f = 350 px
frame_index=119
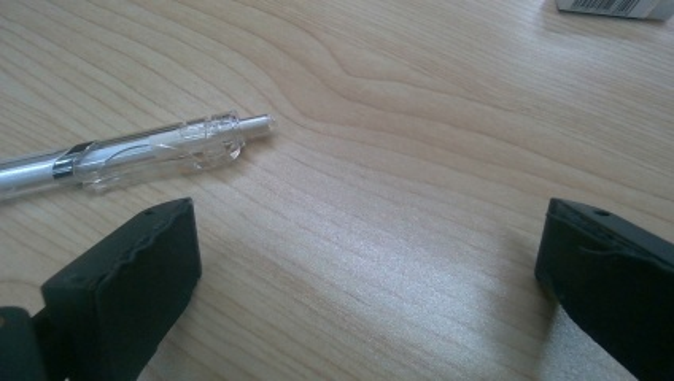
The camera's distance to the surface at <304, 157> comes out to 11.3cm.
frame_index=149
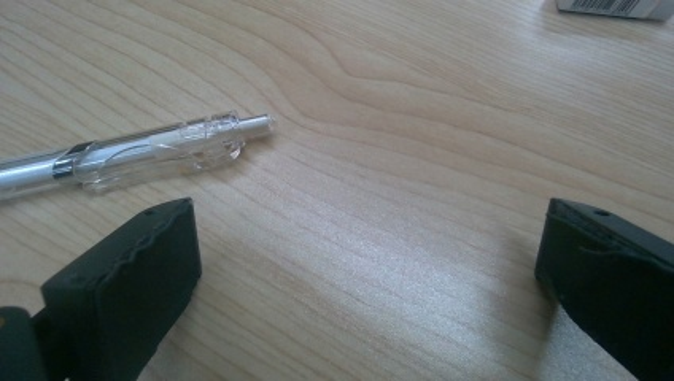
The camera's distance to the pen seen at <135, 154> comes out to 10.5cm.
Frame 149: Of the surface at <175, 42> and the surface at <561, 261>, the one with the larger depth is the surface at <175, 42>.
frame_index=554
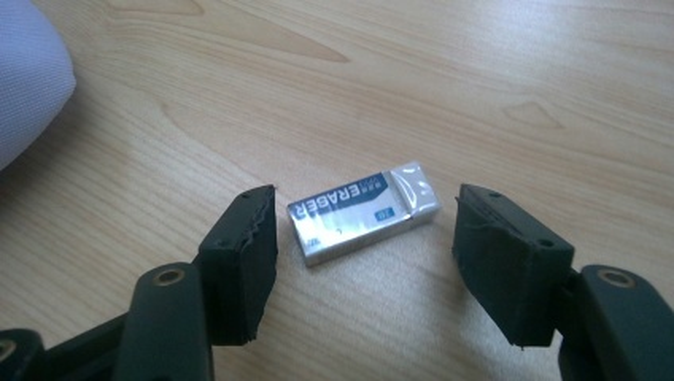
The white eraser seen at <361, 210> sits 10.4cm from the camera.
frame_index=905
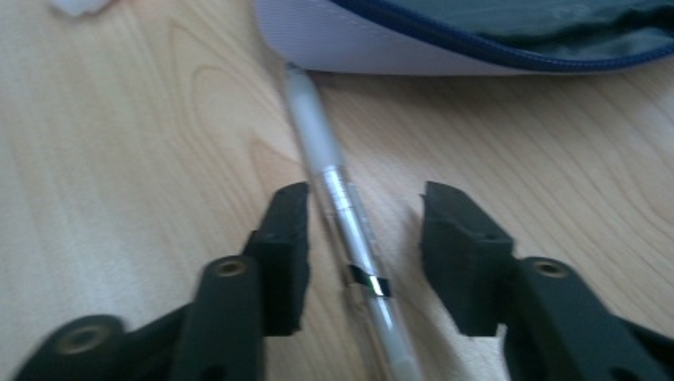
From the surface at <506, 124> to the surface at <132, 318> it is 14.0cm.
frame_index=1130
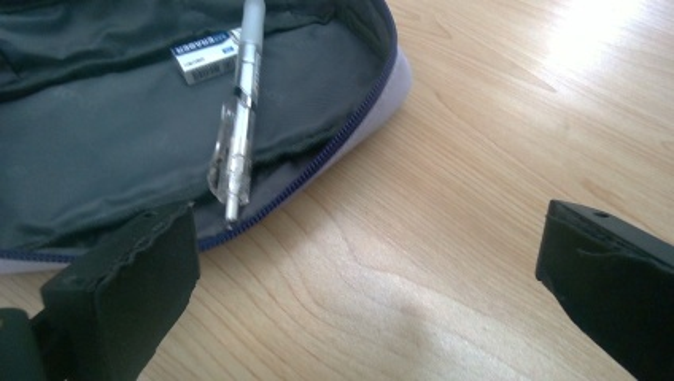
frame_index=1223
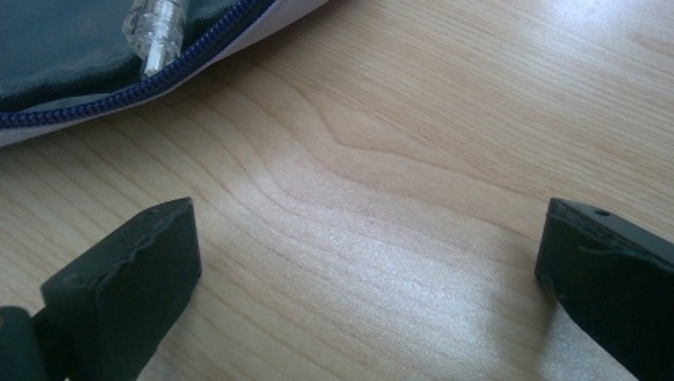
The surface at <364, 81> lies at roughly 12.8cm from the camera.
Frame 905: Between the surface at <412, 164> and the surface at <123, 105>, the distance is 11.1cm.
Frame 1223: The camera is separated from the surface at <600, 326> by 6.9cm.
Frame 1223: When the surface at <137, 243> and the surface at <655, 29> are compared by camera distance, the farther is the surface at <655, 29>.
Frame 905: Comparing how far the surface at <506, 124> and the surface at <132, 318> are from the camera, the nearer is the surface at <132, 318>.
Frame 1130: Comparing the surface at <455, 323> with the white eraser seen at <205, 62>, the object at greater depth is the white eraser seen at <205, 62>.
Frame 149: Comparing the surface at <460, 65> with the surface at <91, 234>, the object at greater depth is the surface at <460, 65>.
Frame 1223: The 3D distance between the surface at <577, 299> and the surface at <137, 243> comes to 8.9cm.
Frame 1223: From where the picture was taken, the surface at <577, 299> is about 7.3cm away.
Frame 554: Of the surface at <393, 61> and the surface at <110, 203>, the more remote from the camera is the surface at <393, 61>.
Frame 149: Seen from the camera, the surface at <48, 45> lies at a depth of 13.7cm.
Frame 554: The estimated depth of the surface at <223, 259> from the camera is 6.6cm.
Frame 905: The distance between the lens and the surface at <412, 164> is 12.1cm.
